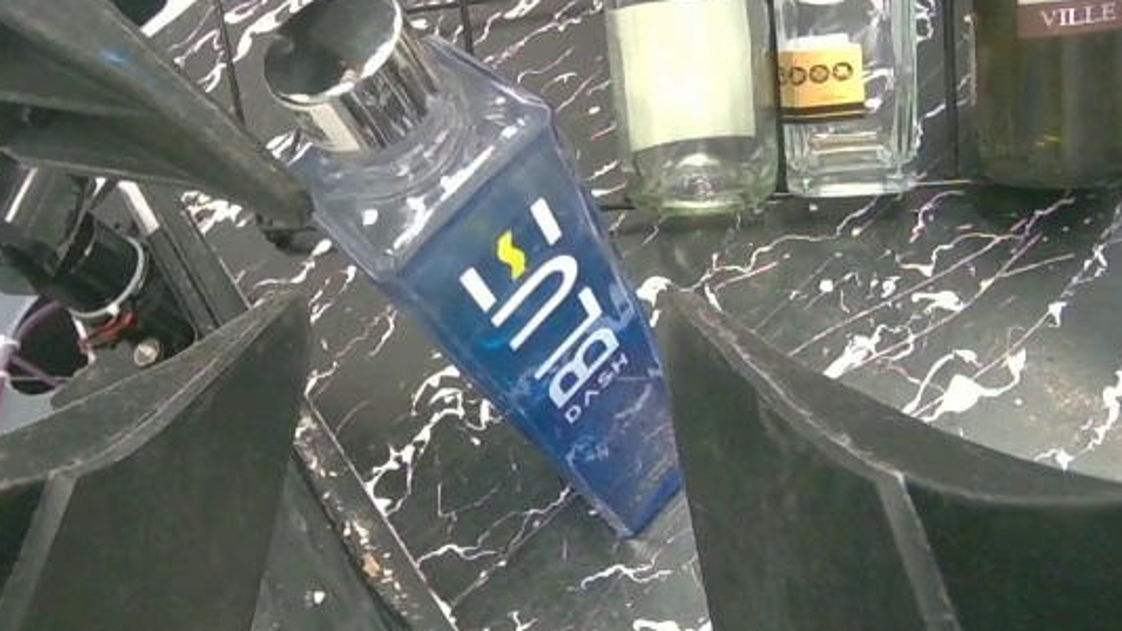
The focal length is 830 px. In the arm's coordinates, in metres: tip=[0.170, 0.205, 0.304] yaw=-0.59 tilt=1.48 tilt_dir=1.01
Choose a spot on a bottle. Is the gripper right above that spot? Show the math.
Bottle: at (441, 181)
Where the gripper would land: (701, 592)
Error right in the picture ≈ -0.020 m
Error up in the picture ≈ 0.050 m
Picture right, in the arm's axes = (cos(yaw), sin(yaw)) = (cos(-0.59), sin(-0.59)) = (0.831, -0.556)
Picture up, in the arm's axes = (-sin(yaw), cos(yaw)) = (0.556, 0.831)
Move = error right × picture right + error up × picture up = -0.020 × (0.831, -0.556) + 0.050 × (0.556, 0.831) = (0.011, 0.053) m
Goal = tip + move = (0.170, 0.205) + (0.011, 0.053) = (0.181, 0.258) m
Distance to move = √(0.011² + 0.053²) = 0.054 m
Lined up (within 0.02 m)? 0.054 ≥ 0.02, so no
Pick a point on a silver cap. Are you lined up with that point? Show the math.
Silver cap: at (344, 66)
Where the gripper would land: (701, 592)
Error right in the picture ≈ -0.031 m
Error up in the picture ≈ 0.062 m
Picture right, in the arm's axes = (cos(yaw), sin(yaw)) = (cos(-0.59), sin(-0.59)) = (0.831, -0.556)
Picture up, in the arm's axes = (-sin(yaw), cos(yaw)) = (0.556, 0.831)
Move = error right × picture right + error up × picture up = -0.031 × (0.831, -0.556) + 0.062 × (0.556, 0.831) = (0.009, 0.069) m
Goal = tip + move = (0.170, 0.205) + (0.009, 0.069) = (0.179, 0.274) m
Distance to move = √(0.009² + 0.069²) = 0.070 m
Lined up (within 0.02 m)? 0.070 ≥ 0.02, so no
